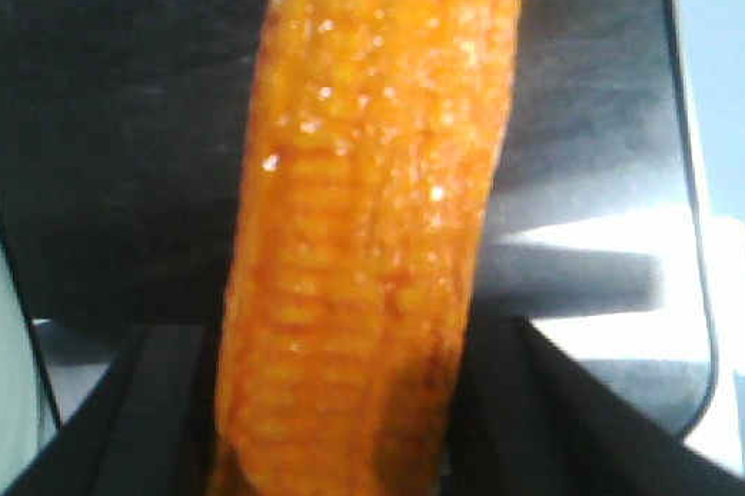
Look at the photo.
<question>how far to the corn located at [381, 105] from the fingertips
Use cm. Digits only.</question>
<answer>5.1</answer>
